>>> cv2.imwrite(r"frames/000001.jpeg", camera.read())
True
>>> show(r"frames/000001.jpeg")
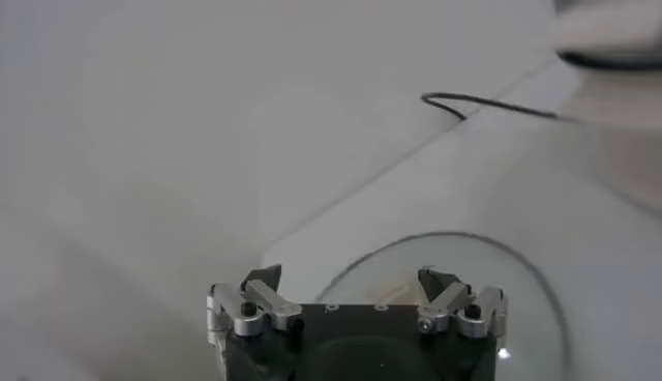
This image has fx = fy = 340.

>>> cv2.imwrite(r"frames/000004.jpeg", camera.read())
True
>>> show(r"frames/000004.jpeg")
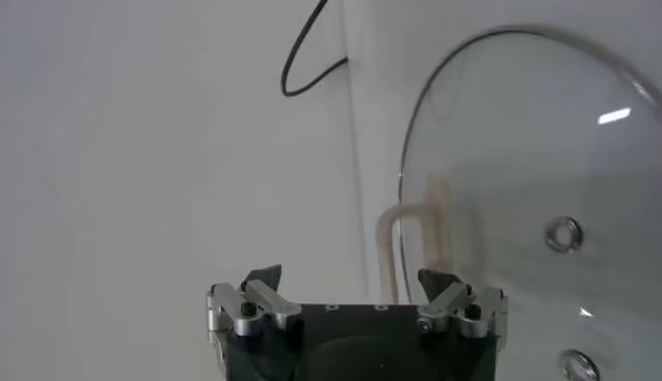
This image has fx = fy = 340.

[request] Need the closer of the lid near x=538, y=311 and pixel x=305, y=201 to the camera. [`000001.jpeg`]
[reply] the lid near x=538, y=311
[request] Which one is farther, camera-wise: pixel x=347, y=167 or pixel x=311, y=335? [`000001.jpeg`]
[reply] pixel x=347, y=167
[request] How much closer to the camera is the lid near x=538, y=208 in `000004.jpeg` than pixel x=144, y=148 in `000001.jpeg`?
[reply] 39.1cm
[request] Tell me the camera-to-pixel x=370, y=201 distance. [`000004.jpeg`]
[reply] 50.1cm
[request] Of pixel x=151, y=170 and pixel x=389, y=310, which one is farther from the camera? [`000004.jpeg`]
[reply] pixel x=151, y=170
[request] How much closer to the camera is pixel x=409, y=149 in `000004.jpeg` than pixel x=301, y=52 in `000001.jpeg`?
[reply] 22.5cm
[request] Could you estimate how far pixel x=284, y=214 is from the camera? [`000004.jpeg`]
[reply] 55.3cm
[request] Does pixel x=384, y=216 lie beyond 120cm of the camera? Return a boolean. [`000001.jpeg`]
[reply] false
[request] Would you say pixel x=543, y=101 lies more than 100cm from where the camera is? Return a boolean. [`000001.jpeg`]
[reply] false
